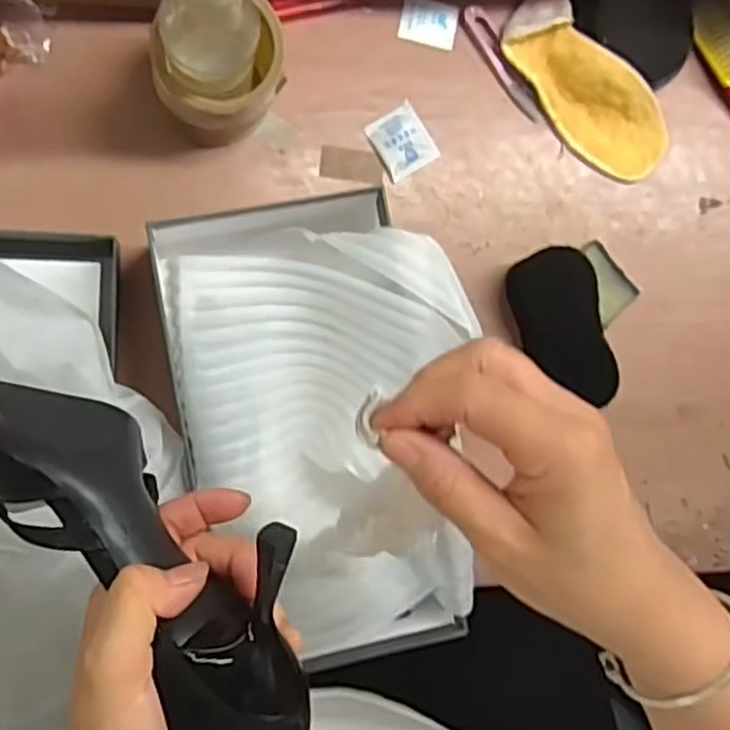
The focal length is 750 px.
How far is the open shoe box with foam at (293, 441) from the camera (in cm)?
50.9
